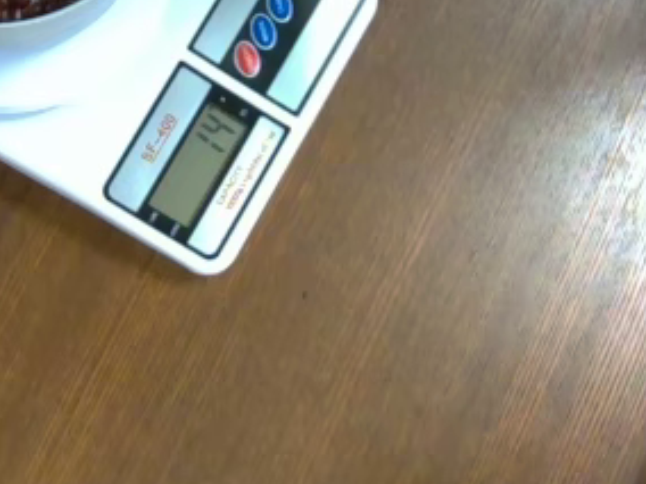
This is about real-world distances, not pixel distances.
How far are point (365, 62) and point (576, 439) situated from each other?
0.636 feet

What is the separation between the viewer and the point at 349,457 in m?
0.324

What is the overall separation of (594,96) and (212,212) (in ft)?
0.625

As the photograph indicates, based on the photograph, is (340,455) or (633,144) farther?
(633,144)

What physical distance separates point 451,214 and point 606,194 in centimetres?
7.3

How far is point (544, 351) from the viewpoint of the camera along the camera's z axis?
0.353 m

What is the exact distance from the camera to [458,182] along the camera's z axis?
0.357 metres

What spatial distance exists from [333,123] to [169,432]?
15.7 centimetres

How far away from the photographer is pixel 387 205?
13.68 inches

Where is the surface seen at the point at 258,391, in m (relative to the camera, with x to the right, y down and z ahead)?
(-0.029, 0.065, 0.320)

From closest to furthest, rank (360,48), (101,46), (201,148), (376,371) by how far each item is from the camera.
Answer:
(101,46) → (201,148) → (376,371) → (360,48)

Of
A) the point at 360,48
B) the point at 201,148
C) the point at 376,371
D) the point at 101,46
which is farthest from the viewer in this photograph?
the point at 360,48

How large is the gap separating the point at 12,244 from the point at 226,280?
0.315 feet

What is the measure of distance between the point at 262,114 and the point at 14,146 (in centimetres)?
10.6

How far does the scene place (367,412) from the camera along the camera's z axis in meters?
0.330

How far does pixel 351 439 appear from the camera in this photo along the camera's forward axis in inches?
12.84

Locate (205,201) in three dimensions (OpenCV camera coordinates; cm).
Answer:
(-5.0, -1.7, 31.1)

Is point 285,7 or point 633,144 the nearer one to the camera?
point 285,7

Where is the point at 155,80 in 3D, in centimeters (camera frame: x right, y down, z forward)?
(-7.1, -6.9, 31.0)

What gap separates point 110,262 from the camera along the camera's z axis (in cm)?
31.5

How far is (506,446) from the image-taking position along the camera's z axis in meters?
0.341

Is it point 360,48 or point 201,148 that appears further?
point 360,48

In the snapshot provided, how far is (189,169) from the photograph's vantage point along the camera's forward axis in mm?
310
